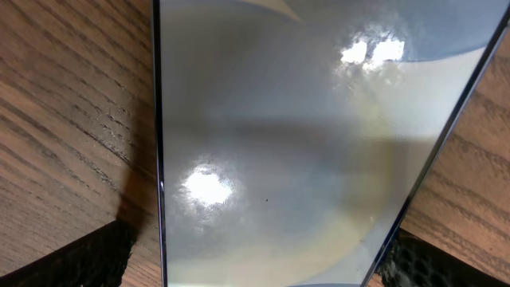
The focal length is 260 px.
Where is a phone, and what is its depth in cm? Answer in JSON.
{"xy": [312, 90], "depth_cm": 7.1}
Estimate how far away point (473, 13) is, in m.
0.06
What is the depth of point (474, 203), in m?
0.09
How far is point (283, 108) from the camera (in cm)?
7.3
